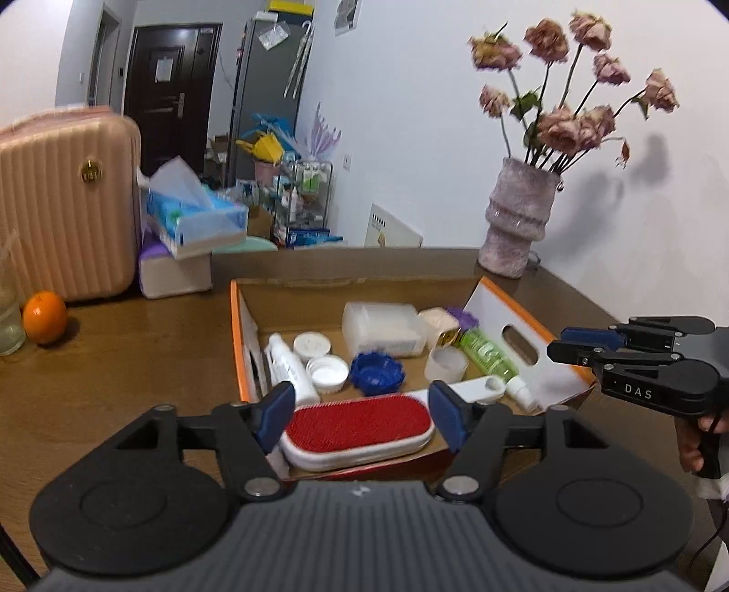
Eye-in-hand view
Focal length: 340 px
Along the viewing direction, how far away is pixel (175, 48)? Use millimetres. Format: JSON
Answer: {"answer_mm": 2773}
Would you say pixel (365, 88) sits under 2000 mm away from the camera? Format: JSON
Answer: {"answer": true}
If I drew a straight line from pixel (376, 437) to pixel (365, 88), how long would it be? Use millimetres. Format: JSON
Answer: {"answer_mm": 1771}
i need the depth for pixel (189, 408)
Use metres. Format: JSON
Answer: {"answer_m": 0.264}
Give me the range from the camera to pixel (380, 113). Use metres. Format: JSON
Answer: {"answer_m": 1.438}
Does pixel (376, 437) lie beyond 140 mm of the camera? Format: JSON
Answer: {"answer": true}
